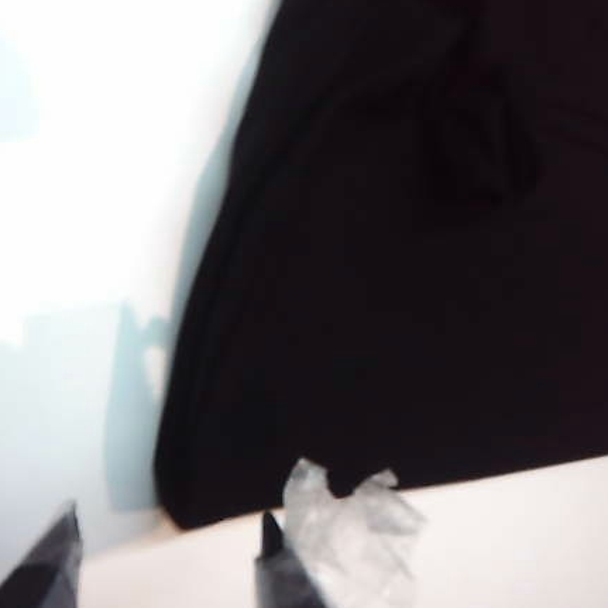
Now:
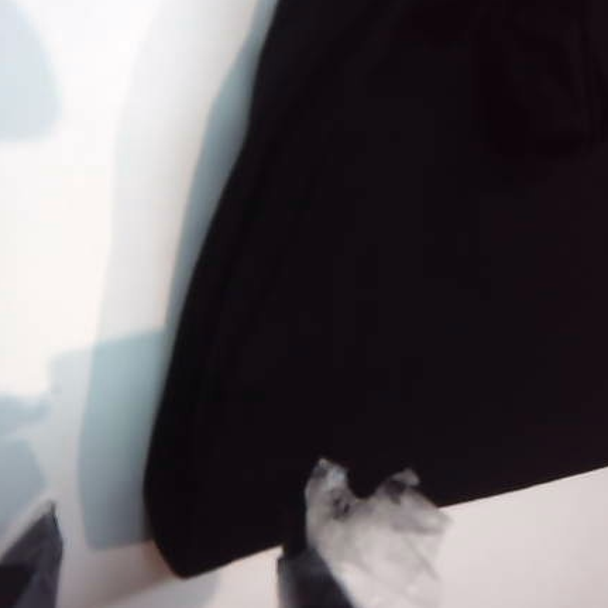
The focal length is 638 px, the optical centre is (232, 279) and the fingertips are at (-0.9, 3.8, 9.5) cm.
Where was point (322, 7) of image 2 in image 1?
[283, 103]
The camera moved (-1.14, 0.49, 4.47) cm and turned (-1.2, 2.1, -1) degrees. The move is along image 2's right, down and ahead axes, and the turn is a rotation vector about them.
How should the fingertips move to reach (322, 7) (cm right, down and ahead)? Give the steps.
In image 1: (283, 103)
Lens distortion: small
Corrected for the turn = (283, 103) rotated by (1.2, -2.1, 1) degrees = (263, 90)
Disparity in y = 90 - 7 = 83 px
Pixels from centre = 90 - 279 = -189 px
Depth = (focal length * move down - pixels from centre * move ahead) / disparity = (638 * 0.49 - (-189) * 4.47) / 83 = (312.62 - (-844.83)) / 83 = 1157.45 / 83 = 13.9 cm
Right of the camera = (x - centre x) * depth / focal length = (322 - 232) * 13.9 / 638 = 2.0 cm
Down from the camera = (y - centre y) * depth / focal length = (7 - 279) * 13.9 / 638 = -5.9 cm
Offset = (right, down, depth) - fingertips = (2.0, -5.9, 13.9) - (-0.9, 3.8, 9.5) = (2.9, -9.7, 4.4) cm
Between the fingers? no
